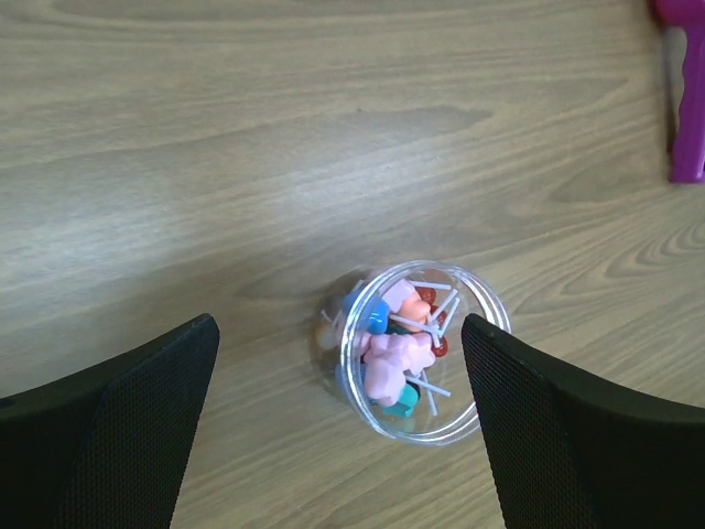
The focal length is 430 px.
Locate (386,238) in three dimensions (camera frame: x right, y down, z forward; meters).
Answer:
(0.018, -0.018, 0.249)

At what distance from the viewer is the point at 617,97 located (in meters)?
0.322

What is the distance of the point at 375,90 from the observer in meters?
0.246

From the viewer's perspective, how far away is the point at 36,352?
0.186 m

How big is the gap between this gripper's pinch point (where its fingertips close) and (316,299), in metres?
0.086

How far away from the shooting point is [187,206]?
0.684ft

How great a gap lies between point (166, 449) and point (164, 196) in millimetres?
131

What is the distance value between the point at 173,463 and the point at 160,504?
0.39 inches

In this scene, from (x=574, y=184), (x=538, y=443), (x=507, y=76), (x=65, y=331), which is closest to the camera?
(x=538, y=443)

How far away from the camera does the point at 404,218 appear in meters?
0.254

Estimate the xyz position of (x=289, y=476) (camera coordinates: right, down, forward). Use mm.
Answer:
(-35, 110, 229)

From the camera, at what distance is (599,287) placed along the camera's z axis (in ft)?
1.037

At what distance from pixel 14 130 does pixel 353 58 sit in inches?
6.54

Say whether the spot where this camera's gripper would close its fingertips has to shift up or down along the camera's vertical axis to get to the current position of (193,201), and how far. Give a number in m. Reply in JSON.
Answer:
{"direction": "up", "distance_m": 0.052}

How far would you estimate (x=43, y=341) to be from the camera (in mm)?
186

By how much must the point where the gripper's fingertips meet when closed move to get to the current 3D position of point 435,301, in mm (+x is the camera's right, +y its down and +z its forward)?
(50, -1, 86)

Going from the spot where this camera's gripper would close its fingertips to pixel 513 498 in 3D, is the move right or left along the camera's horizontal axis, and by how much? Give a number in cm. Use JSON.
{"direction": "right", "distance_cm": 4.5}

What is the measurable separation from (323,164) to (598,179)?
0.698 ft

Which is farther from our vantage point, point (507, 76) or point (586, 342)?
point (586, 342)

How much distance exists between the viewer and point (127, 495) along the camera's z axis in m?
0.092

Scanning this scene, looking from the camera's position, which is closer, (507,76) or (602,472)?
(602,472)

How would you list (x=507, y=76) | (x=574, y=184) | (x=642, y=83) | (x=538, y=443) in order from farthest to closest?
(x=642, y=83) > (x=574, y=184) > (x=507, y=76) > (x=538, y=443)

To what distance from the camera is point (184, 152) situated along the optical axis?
0.208 m

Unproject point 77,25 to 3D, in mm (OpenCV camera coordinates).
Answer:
(-124, -109, 190)

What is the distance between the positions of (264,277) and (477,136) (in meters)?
0.161

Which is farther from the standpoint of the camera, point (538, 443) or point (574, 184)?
point (574, 184)
